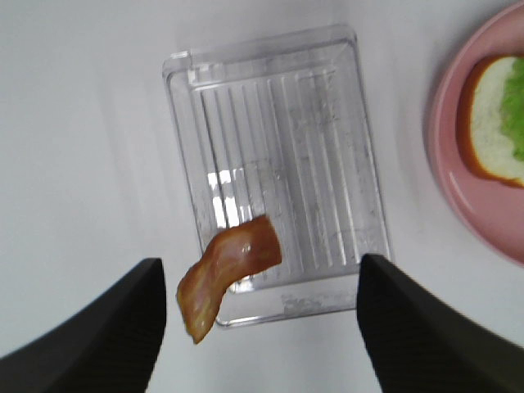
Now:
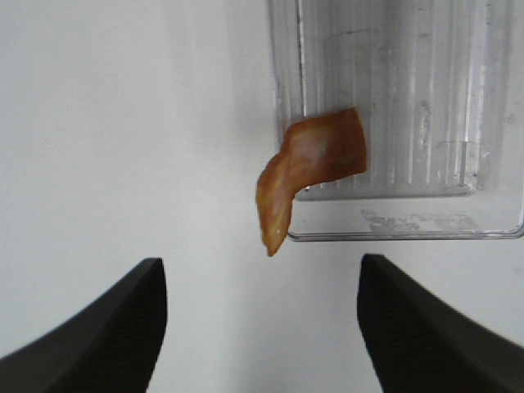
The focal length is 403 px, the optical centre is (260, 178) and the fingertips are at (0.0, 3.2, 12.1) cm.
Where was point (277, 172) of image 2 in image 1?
[198, 276]
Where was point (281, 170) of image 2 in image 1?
[202, 273]
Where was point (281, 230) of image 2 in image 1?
[205, 321]
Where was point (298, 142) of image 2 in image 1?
[224, 246]
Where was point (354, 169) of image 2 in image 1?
[273, 261]
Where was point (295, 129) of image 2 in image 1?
[220, 237]
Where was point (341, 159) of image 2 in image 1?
[261, 255]
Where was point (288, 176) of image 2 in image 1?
[214, 275]
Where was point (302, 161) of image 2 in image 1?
[230, 261]
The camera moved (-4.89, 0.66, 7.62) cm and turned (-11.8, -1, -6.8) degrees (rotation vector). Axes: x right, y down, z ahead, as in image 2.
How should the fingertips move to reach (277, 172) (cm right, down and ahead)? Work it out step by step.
Same point in image 1: (198, 276)
Lens distortion: small
With the camera's turn undone = (198, 276) rotated by (11.8, 1, 6.8) degrees = (201, 184)
Shift in x = 201 − 277 = -76 px
Pixels from centre = 201 − 260 = -59 px
Depth = (focal length × move right − pixels from centre × move ahead) / shift = (403 × (-4.89) − (-59) × 7.62) / (-76) = (-1970.67 − (-449.58)) / (-76) = -1521.09 / (-76) = 20.0 cm
Right of the camera = (x − centre x) × depth / focal length = (277 − 260) × 20.0 / 403 = 0.8 cm
Down from the camera = (y − centre y) × depth / focal length = (172 − 178) × 20.0 / 403 = -0.3 cm
Offset = (right, down, depth) − fingertips = (0.8, -0.3, 20.0) − (0.0, 3.2, 12.1) = (0.8, -3.5, 7.9) cm
If I closed now, would that point be between the fingertips? no
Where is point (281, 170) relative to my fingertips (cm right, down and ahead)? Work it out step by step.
Same point in image 1: (202, 273)
Lens distortion: small
With the camera's turn undone = (202, 273) rotated by (11.8, 1, 6.8) degrees = (205, 182)
Shift in x = 205 − 281 = -76 px
Pixels from centre = 205 − 260 = -55 px
Depth = (focal length × move right − pixels from centre × move ahead) / shift = (403 × (-4.89) − (-55) × 7.62) / (-76) = (-1970.67 − (-419.1)) / (-76) = -1551.57 / (-76) = 20.4 cm
Right of the camera = (x − centre x) × depth / focal length = (281 − 260) × 20.4 / 403 = 1.1 cm
Down from the camera = (y − centre y) × depth / focal length = (170 − 178) × 20.4 / 403 = -0.4 cm
Offset = (right, down, depth) − fingertips = (1.1, -0.4, 20.4) − (0.0, 3.2, 12.1) = (1.1, -3.6, 8.3) cm
If I closed now, would that point be between the fingertips? no
